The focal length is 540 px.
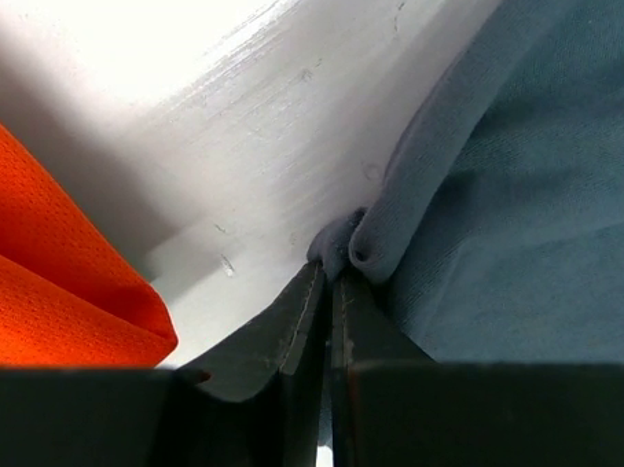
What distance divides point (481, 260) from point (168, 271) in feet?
0.291

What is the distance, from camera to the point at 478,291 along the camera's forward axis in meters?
0.151

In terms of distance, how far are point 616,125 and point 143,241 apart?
0.128 metres

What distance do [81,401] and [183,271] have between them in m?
0.126

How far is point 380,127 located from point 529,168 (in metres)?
0.039

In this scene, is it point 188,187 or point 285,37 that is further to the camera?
point 188,187

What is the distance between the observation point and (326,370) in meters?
0.078

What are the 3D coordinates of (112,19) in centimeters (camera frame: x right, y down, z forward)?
(-4.5, -4.9, 12.3)

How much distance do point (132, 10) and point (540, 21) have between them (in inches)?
3.55

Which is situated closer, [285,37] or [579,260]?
[285,37]

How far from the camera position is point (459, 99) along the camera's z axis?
0.116 metres

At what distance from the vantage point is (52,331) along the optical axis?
113 millimetres

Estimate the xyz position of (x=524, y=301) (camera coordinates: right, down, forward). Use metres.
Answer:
(0.062, 0.020, 0.153)

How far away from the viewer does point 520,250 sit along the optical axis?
14.4 cm

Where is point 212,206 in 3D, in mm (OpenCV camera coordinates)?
(-26, -7, 146)

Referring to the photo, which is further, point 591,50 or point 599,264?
point 599,264

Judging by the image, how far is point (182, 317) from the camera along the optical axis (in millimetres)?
168

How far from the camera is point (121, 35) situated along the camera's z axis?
125mm

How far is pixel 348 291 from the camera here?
119mm

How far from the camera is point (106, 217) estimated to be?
0.497ft
